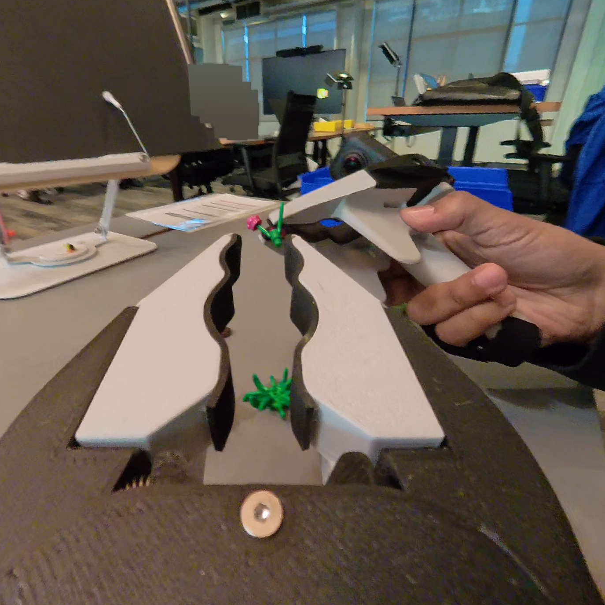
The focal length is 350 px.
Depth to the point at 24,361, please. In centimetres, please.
Its depth is about 28.3 centimetres.
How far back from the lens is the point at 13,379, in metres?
It's about 0.262 metres away.
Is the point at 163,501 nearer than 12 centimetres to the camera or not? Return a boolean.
True
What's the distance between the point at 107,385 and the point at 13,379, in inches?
It comes to 10.7 inches.
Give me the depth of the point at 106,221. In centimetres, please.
It's roughly 51.3 centimetres from the lens.
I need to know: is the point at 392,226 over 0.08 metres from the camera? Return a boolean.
True
